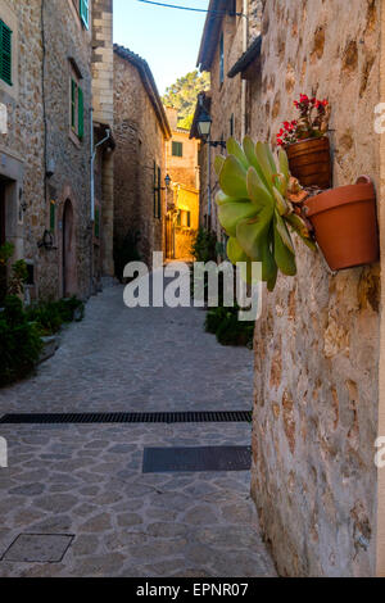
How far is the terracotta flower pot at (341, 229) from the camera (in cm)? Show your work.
Edge pixels: (335, 187), (363, 265)
True span ≈ 22.2 cm
Span in pixels = √((363 - 335)² + (265 - 187)²) = 83 px
Focal length ≈ 530 px
Distance = focal length × true span / span in pixels = 530 × 22.2 / 83 = 141.8 cm
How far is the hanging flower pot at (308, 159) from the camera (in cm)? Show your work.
Edge pixels: (322, 136), (322, 189)
True span ≈ 18.6 cm
Span in pixels = 189 - 136 = 53 px
Distance = focal length × true span / span in pixels = 530 × 18.6 / 53 = 186.0 cm
